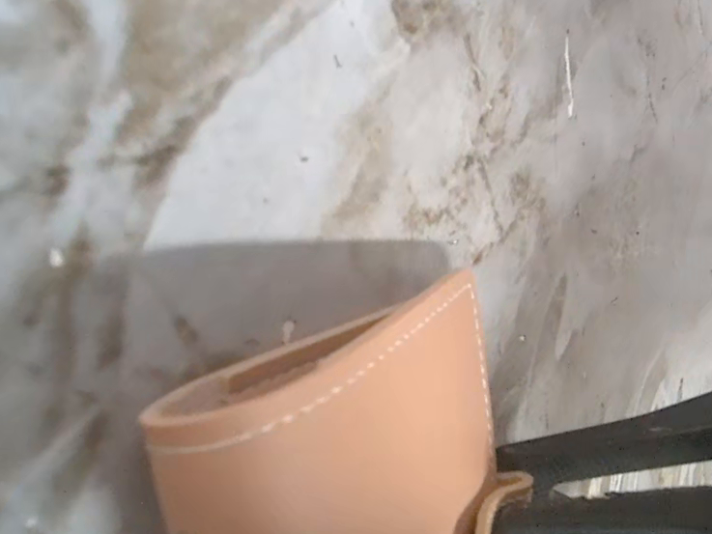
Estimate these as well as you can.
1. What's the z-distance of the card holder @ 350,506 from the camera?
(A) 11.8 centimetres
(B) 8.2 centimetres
B
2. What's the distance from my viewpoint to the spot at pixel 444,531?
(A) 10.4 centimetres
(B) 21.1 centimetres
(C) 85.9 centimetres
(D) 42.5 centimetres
A
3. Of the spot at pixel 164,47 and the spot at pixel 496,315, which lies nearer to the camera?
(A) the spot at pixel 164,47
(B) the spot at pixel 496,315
A
